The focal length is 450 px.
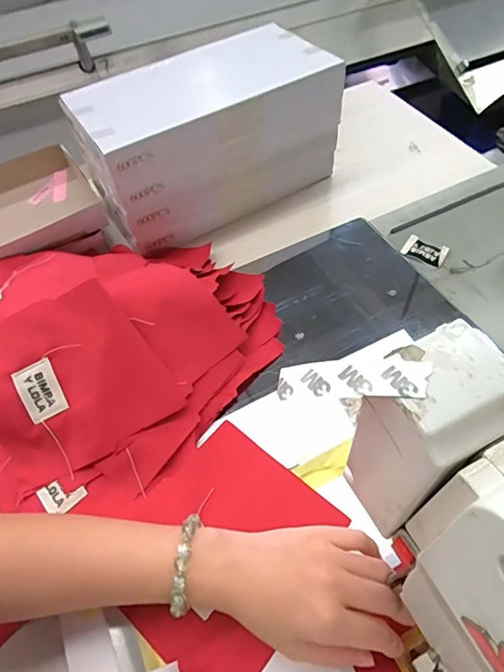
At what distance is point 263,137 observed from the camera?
553 millimetres

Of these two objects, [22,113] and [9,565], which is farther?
[22,113]

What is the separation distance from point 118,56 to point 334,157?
0.664 metres

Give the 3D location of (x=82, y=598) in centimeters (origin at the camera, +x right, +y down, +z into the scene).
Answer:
(-11.4, 17.6, 30.2)

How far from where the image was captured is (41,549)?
0.978ft

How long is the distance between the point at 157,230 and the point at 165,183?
0.066 metres

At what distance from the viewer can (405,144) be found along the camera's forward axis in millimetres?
696

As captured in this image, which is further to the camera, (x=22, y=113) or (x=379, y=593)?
(x=22, y=113)

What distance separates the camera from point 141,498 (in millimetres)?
391

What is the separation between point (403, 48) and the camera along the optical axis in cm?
115.2

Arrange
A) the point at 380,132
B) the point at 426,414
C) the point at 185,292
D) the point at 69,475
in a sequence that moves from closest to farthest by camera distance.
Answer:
the point at 426,414, the point at 69,475, the point at 185,292, the point at 380,132

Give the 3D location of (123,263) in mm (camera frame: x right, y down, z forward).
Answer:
(-139, -79, 488)

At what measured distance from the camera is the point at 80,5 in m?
1.171

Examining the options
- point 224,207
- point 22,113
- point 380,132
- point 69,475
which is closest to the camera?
point 69,475

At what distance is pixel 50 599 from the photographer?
0.299 m

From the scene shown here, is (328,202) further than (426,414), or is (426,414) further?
(328,202)

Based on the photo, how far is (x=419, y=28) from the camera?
1150 mm

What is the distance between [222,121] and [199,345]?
0.254 meters

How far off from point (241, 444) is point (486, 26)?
134.8 centimetres

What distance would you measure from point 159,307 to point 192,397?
0.093m

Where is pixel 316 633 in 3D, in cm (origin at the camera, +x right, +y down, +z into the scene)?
(3.9, 18.0, 27.2)

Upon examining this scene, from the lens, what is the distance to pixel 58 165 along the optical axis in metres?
0.648

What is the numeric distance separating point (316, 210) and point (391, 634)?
1.670ft
